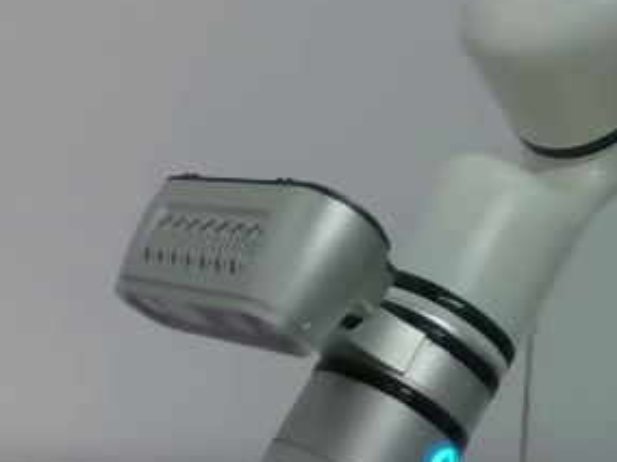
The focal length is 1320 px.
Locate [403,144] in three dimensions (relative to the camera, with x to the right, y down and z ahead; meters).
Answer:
(0.057, -0.052, 0.794)

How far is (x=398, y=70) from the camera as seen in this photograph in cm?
78.8

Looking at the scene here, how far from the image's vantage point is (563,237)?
449mm

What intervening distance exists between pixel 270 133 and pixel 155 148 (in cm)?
7.1

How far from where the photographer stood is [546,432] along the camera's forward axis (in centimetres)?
79.7

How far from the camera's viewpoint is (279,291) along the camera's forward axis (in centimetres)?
38.3

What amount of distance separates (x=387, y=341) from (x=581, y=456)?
418 mm

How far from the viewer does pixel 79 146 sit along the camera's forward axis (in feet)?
2.679

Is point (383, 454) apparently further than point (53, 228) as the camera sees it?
No

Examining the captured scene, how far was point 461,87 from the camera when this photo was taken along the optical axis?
2.576 feet

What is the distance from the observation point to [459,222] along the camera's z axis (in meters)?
0.440

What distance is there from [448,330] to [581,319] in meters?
0.385

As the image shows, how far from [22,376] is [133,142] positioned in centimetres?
16.7

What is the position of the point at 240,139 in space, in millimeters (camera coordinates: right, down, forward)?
(-41, -55, 805)

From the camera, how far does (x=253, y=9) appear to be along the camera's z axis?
79.3 cm

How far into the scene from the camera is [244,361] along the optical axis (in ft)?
2.703

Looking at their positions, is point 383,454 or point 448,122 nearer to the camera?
point 383,454

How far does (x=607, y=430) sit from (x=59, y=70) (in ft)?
1.298

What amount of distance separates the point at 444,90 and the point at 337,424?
0.414m

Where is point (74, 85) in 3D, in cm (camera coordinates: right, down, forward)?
(-14.0, -8.7, 81.2)
